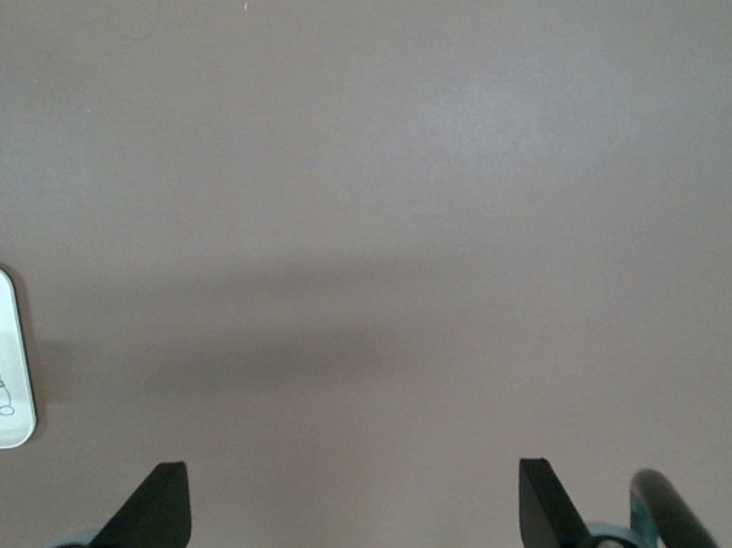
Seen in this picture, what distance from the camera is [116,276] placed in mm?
638

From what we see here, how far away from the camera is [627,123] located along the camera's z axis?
0.568 metres

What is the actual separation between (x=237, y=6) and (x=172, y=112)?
0.427ft

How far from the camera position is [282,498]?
668mm

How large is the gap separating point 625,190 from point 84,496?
718 mm

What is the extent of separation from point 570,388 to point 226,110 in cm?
48.4

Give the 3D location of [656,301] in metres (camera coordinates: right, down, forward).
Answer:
(0.316, 0.030, 0.595)

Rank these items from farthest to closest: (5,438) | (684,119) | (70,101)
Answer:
(5,438) → (70,101) → (684,119)

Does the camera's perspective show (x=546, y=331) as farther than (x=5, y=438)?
No

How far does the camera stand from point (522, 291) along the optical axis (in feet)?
1.986

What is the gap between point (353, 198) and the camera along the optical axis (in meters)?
0.604

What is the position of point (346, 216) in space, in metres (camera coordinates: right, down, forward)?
(-0.021, -0.063, 0.607)

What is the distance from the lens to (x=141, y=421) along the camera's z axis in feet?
2.183

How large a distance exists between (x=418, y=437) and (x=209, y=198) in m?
0.356

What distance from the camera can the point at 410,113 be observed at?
58.4 cm

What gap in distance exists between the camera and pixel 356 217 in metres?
0.607

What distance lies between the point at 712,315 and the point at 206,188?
570mm

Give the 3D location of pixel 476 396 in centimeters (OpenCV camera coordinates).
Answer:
(12.5, 13.9, 62.9)

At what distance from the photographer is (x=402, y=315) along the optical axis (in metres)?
0.620

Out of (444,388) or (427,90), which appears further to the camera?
(444,388)

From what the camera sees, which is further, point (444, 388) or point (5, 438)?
point (5, 438)

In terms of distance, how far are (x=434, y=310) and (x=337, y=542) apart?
12.09 inches

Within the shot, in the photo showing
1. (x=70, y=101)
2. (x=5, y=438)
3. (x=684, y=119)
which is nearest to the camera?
(x=684, y=119)
